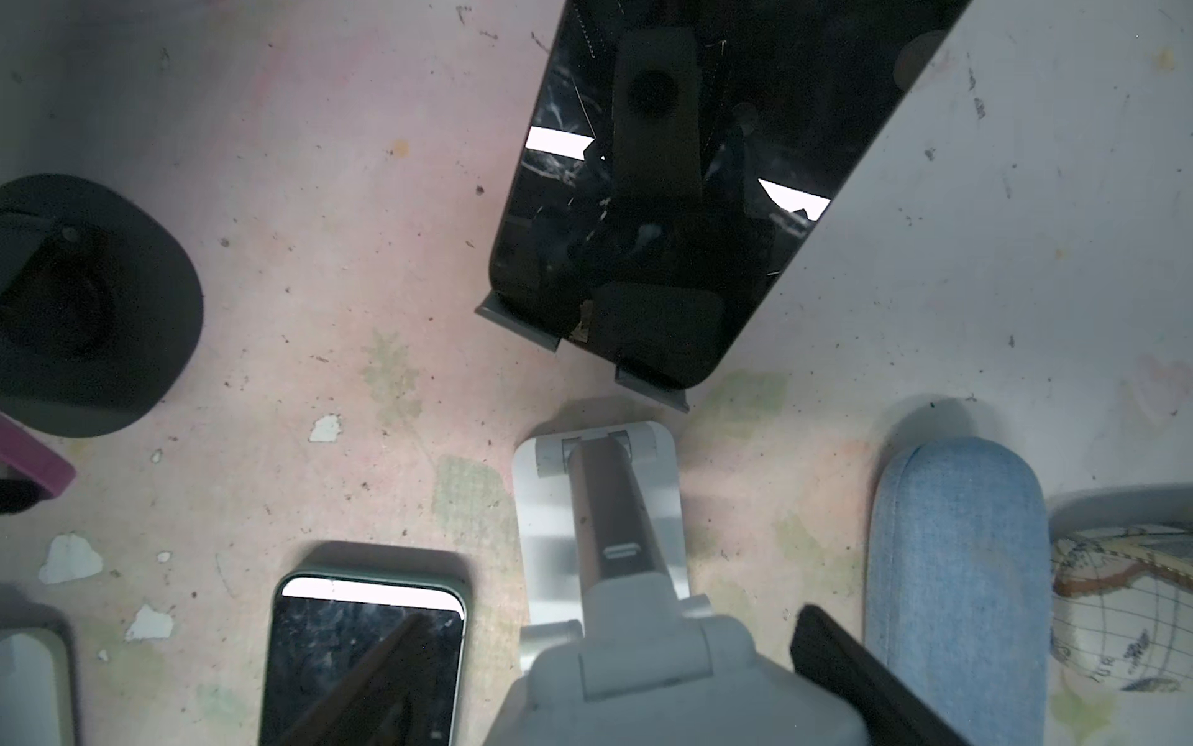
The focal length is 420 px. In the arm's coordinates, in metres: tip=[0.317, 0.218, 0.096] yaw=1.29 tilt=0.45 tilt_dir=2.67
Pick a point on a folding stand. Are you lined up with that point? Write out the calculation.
Folding stand: at (545, 529)
Going straight down, the gripper lands at: (602, 631)
Gap right in the picture ≈ -0.016 m
Gap up in the picture ≈ -0.003 m
Picture right, in the arm's axes = (cos(yaw), sin(yaw)) = (cos(1.29), sin(1.29)) = (0.277, 0.961)
Picture up, in the arm's axes = (-sin(yaw), cos(yaw)) = (-0.961, 0.277)
Move = gap right × picture right + gap up × picture up = -0.016 × (0.277, 0.961) + (-0.003) × (-0.961, 0.277) = (-0.002, -0.016) m
Goal = tip + move = (0.317, 0.218) + (-0.002, -0.016) = (0.315, 0.202) m
Length of the move = √((-0.002)² + (-0.016)²) = 0.016 m
Lined up (within 0.02 m)? 0.016 < 0.02, so yes
